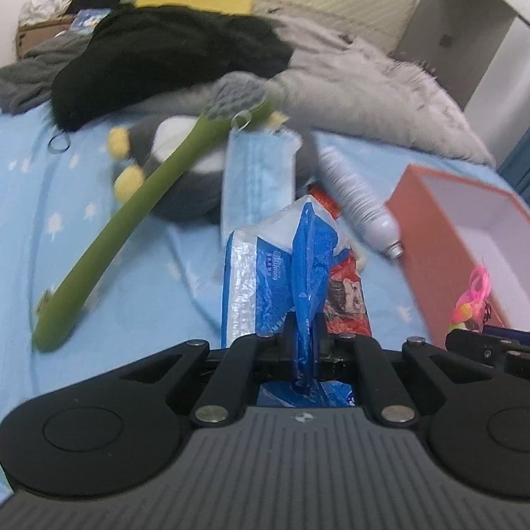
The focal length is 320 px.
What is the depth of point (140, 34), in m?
0.448
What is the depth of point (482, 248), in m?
0.602
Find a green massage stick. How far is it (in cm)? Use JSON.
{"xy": [239, 93], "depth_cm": 39.1}
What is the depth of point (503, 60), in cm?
145.4
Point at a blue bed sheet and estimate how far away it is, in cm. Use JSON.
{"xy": [40, 203], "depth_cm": 33.4}
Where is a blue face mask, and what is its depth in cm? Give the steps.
Position in the image: (258, 182)
Edge pixels: (223, 184), (295, 193)
Span in the image = √((295 − 223)² + (193 − 184)²) = 73 px
Physical span ≈ 9.5 cm
Depth = focal length × physical span ÷ span in the image = 320 × 9.5 ÷ 73 = 41.6 cm
